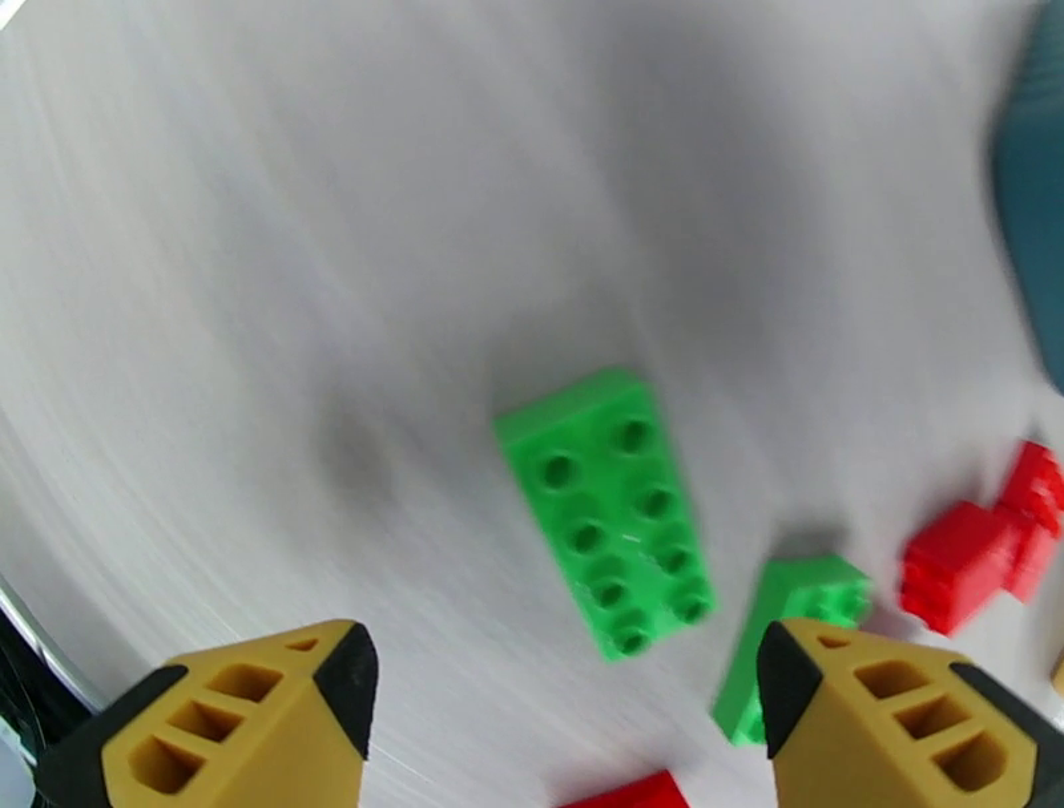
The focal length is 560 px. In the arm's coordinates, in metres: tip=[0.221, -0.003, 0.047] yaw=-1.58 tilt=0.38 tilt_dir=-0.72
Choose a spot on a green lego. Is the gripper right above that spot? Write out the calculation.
Green lego: pixel (604, 512)
Where the gripper would land: (512, 560)
Error right in the image ~ 0.015 m
Error up in the image ~ 0.020 m
Image right, in the arm's axes = (cos(yaw), sin(yaw)) = (cos(-1.58), sin(-1.58)) = (-0.009, -1.000)
Image up, in the arm's axes = (-sin(yaw), cos(yaw)) = (1.000, -0.009)
Move = error right * image right + error up * image up = 0.015 * (-0.009, -1.000) + 0.020 * (1.000, -0.009) = (0.020, -0.015) m
New position = tip + move = (0.221, -0.003) + (0.020, -0.015) = (0.241, -0.018) m
Length of the move = sqrt(0.020**2 + (-0.015)**2) = 0.025 m
Lined up (within 0.02 m)? 0.025 >= 0.02, so no
